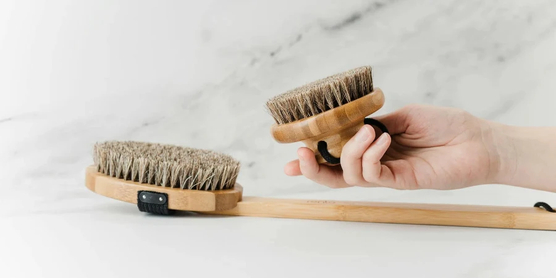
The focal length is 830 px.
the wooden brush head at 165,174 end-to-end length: 0.122 m
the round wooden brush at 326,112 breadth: 0.083 m
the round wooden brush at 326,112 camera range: 0.579 m
